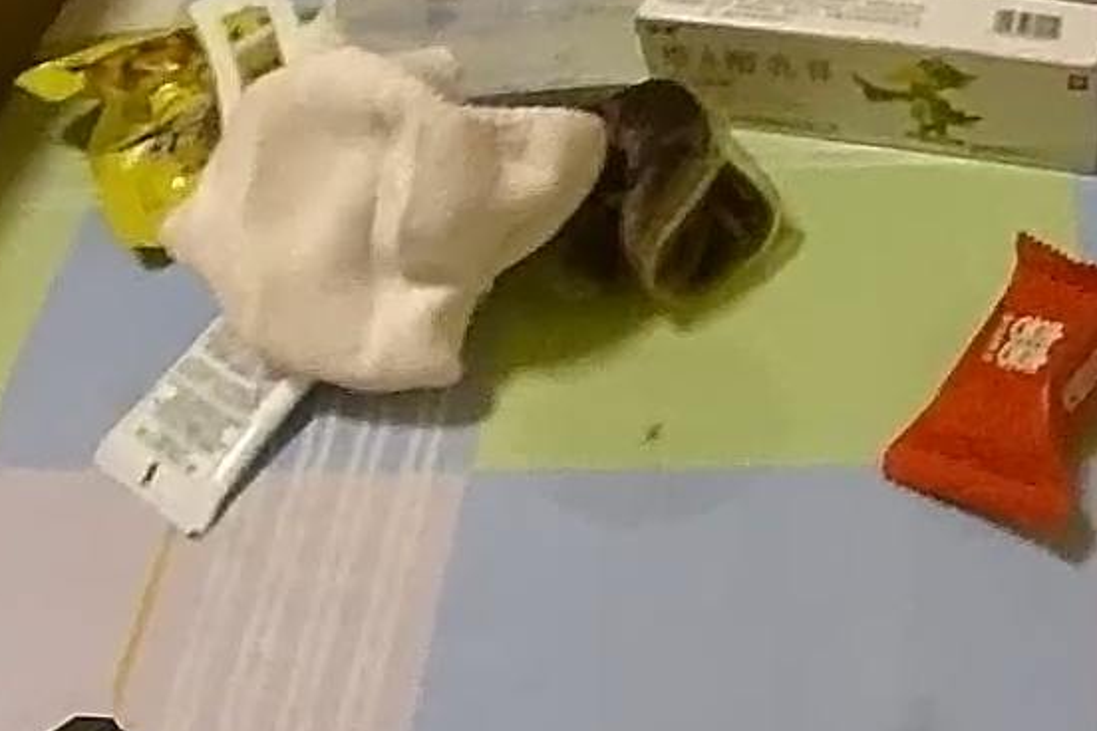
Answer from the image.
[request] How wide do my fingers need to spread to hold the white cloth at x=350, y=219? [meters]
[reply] Around 0.076 m, I'd say.
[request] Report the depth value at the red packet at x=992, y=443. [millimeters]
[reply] Its depth is about 312 mm.
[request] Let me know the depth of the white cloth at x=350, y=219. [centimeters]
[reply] Roughly 34.4 cm.
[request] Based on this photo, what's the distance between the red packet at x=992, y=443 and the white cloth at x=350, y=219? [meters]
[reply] Around 0.155 m.
